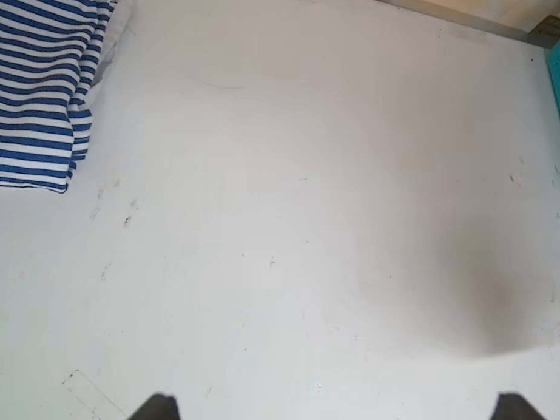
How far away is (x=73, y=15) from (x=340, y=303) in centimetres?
32.0

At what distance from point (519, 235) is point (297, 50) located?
353 mm

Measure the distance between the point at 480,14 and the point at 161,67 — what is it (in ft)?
1.551

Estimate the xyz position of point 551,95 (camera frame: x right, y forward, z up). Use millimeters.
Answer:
(426, 572, 167)

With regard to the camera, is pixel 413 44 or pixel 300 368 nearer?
pixel 300 368

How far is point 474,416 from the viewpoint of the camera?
0.416 m

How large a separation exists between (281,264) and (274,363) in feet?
0.263

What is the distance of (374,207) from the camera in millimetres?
431

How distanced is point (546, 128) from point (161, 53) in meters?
0.533

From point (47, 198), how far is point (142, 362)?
0.140 m

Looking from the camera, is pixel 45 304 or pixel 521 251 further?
pixel 521 251

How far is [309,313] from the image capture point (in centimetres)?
38.7

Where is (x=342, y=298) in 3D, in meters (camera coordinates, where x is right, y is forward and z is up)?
(0.065, 0.399, -0.080)

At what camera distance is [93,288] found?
0.343 metres

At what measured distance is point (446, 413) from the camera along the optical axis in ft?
1.336

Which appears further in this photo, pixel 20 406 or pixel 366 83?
pixel 366 83

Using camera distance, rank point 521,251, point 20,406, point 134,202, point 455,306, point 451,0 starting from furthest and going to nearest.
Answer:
point 451,0
point 521,251
point 455,306
point 134,202
point 20,406

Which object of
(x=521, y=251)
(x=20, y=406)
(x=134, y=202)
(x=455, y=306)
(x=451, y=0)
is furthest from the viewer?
(x=451, y=0)

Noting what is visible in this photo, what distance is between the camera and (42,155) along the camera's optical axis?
302 mm

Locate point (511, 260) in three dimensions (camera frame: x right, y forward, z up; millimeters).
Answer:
(293, 477, -60)

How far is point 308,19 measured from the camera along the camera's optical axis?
1.500 feet

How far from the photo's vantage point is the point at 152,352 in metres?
0.345

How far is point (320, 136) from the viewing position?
43.0cm
